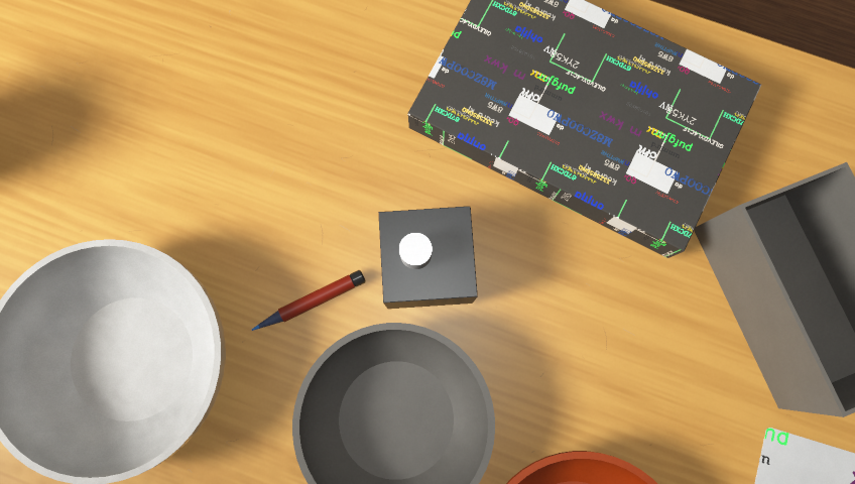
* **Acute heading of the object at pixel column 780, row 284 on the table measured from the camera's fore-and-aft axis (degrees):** 22
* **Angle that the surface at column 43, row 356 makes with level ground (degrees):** 41
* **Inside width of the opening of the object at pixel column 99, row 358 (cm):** 15
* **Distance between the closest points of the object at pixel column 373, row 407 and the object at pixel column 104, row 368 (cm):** 5
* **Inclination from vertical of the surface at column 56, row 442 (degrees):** 34
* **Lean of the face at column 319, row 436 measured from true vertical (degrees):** 36
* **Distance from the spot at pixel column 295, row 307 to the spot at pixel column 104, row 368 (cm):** 14
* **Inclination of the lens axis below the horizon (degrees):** 80
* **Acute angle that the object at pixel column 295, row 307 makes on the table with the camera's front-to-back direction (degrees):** 63
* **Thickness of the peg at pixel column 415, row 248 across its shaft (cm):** 2
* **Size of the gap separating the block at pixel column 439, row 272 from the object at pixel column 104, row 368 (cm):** 11
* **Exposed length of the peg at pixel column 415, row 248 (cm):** 2
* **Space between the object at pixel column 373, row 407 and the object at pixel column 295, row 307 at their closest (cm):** 4
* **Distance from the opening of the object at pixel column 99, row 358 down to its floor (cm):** 5
